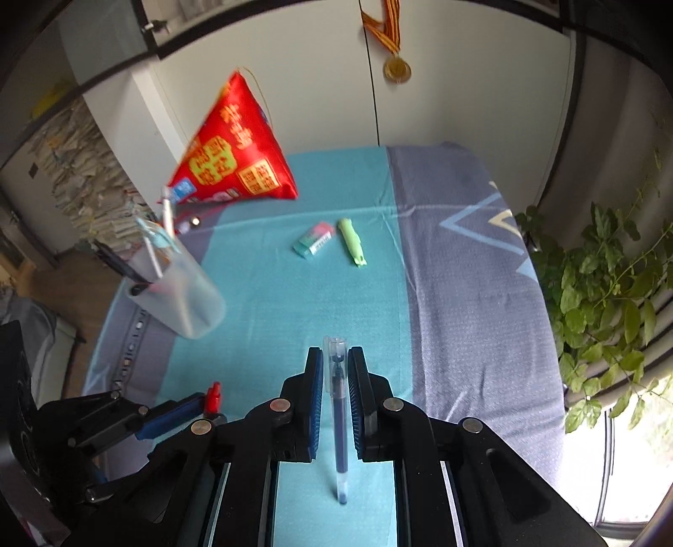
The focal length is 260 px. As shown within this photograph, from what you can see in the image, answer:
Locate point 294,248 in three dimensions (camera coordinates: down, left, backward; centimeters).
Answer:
(-4.4, 4.6, -29.2)

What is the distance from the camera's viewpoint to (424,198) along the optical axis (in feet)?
0.989

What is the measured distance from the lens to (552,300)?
1.280 feet

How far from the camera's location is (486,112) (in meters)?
0.439

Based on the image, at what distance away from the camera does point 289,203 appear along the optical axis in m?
0.339

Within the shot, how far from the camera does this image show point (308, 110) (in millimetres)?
511

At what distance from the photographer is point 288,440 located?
69 millimetres

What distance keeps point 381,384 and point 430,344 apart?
13.3 centimetres

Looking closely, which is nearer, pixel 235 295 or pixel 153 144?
pixel 235 295

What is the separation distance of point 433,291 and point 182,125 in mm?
743

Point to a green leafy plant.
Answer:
(606, 295)

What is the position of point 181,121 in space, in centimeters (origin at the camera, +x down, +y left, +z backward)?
(-45.5, 41.7, -51.1)

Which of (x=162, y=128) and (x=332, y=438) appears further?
(x=162, y=128)

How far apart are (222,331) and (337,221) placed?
7.11 inches

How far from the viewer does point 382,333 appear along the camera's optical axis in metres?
0.221

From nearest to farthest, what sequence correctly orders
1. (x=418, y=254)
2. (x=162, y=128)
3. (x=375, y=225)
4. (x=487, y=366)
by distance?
(x=487, y=366) → (x=418, y=254) → (x=375, y=225) → (x=162, y=128)

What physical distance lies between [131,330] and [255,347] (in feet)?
0.669

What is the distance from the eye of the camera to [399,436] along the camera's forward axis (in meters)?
0.065
